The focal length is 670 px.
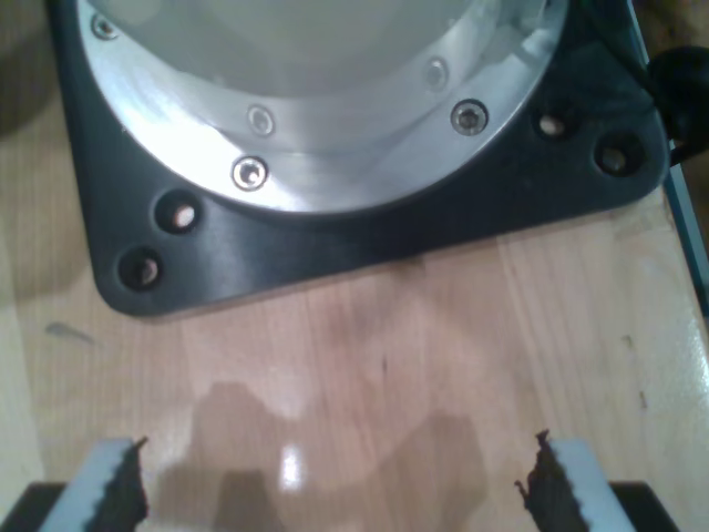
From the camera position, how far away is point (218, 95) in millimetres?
156

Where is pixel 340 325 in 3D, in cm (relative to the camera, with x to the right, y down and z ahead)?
(-0.4, 1.4, 17.0)

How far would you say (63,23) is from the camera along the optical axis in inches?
7.18

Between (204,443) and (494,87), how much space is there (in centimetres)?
11.2

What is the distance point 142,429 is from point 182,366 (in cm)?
1.9

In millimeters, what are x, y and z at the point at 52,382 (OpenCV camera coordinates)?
(-78, 29, 176)

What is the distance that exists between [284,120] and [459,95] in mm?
41

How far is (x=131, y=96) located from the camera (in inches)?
6.53

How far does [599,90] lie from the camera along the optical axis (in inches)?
6.52

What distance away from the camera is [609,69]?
166 mm

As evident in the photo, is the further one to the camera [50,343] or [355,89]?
[50,343]

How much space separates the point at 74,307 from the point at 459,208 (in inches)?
4.03

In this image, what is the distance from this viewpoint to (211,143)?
0.163 metres

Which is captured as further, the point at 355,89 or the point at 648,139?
the point at 648,139

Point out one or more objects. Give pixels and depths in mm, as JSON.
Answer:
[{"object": "black base plate", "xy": [366, 237], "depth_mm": 167}, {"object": "round silver flange", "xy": [334, 133], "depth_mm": 156}]

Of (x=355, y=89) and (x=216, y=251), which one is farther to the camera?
(x=216, y=251)

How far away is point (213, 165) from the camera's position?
0.162 meters

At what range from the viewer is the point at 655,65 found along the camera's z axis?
0.531 ft
